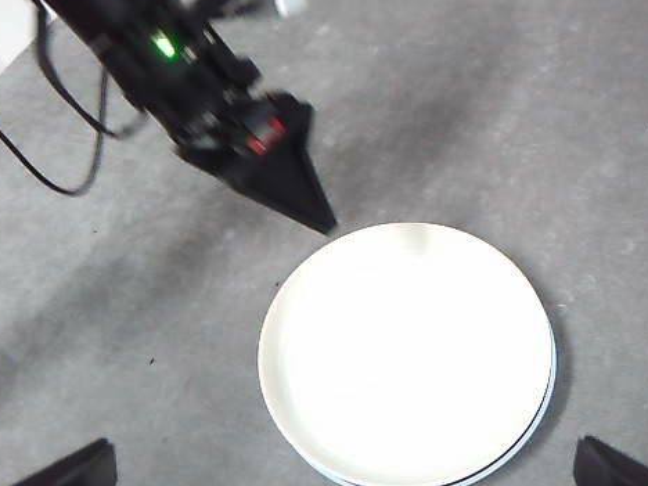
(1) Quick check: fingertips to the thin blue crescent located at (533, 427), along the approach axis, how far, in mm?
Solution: 241mm
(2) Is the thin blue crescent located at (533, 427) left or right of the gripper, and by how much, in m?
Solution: 0.120m to the right
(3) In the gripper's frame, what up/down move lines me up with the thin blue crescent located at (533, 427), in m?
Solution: 0.143m down
